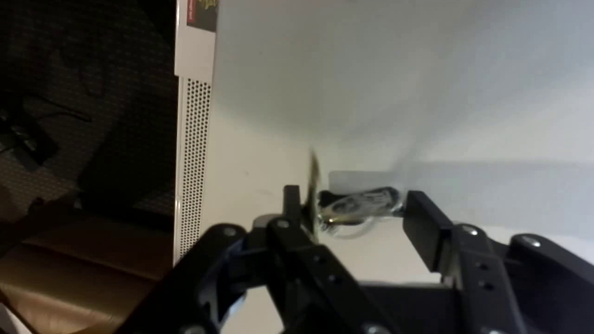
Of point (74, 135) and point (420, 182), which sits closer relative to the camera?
point (420, 182)

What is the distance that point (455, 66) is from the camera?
0.14m

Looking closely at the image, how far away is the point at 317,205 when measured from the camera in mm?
184

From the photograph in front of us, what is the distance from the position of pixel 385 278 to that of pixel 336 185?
0.07m

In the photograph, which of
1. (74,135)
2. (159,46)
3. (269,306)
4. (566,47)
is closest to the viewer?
(566,47)

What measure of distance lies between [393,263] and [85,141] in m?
1.30

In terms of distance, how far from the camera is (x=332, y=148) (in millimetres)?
170

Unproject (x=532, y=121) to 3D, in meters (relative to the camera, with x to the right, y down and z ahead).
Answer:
(0.101, -0.020, 0.146)

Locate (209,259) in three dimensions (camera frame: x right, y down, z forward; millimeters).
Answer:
(-26, 27, 100)

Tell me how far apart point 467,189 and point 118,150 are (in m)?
1.26

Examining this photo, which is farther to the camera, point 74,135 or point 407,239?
point 74,135

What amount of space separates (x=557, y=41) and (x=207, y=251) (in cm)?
15.0

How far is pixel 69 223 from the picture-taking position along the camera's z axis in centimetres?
119.1

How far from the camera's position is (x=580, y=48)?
131mm

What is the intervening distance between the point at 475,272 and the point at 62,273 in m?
1.16

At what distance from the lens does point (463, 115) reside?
0.15 metres

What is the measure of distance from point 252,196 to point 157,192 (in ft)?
3.86

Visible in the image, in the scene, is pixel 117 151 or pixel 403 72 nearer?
pixel 403 72

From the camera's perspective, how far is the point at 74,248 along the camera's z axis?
3.512ft

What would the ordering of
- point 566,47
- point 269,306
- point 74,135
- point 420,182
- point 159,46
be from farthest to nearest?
point 74,135 → point 159,46 → point 269,306 → point 420,182 → point 566,47

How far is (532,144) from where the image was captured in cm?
15.1

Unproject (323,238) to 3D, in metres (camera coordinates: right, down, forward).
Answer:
(0.015, 0.040, 0.198)

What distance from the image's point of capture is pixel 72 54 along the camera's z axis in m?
1.06
